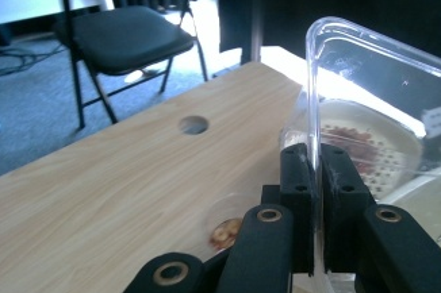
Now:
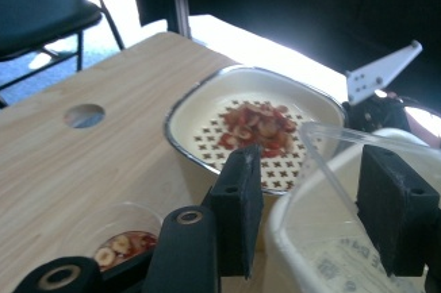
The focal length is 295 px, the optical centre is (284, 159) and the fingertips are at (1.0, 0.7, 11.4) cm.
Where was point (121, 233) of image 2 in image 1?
[233, 218]
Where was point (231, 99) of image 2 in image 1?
[326, 123]
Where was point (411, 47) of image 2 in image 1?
out of view
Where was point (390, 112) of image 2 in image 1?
out of view
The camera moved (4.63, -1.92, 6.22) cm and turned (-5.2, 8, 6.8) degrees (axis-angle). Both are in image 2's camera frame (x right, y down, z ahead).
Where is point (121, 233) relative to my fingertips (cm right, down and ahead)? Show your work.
Same point in image 1: (233, 218)
Lens distortion: small
Corrected for the turn = (233, 218) rotated by (5.2, -8, -6.8) degrees = (196, 200)
Disparity in x = 196 - 121 = 75 px
Pixels from centre = 196 - 284 = -88 px
Depth = (focal length * move right - pixels from centre * move ahead) / disparity = (295 * 4.63 - (-88) * 6.22) / 75 = (1365.85 - (-547.36)) / 75 = 1913.21 / 75 = 25.5 cm
Right of the camera ~ -14.2 cm
Down from the camera ~ 6.5 cm
Offset = (right, down, depth) - fingertips = (-14.2, 6.5, 25.5) - (1.0, 0.7, 11.4) = (-15.2, 5.8, 14.1) cm
Between the fingers? no
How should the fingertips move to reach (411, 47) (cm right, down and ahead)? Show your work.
Same point in image 1: out of view, so can't triangulate
Depth ~ 29.7 cm
Right of the camera ~ 13.0 cm
Down from the camera ~ -11.4 cm
Offset = (right, down, depth) - fingertips = (13.0, -11.4, 29.7) - (1.0, 0.7, 11.4) = (12.0, -12.1, 18.3) cm
Between the fingers? no
